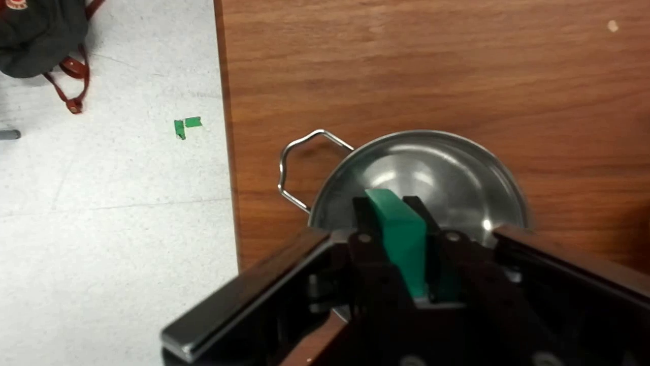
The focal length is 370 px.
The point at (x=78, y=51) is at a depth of 948 millimeters.
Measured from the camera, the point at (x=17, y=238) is 1039 millimeters away.
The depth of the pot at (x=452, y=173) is 176 millimeters.
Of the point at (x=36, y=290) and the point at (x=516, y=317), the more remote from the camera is the point at (x=36, y=290).
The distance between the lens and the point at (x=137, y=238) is 1028 millimeters.
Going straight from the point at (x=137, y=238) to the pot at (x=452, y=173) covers 1041 millimeters.
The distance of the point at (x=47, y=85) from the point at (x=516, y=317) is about 1216 millimeters.
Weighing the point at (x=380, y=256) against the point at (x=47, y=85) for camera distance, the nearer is the point at (x=380, y=256).
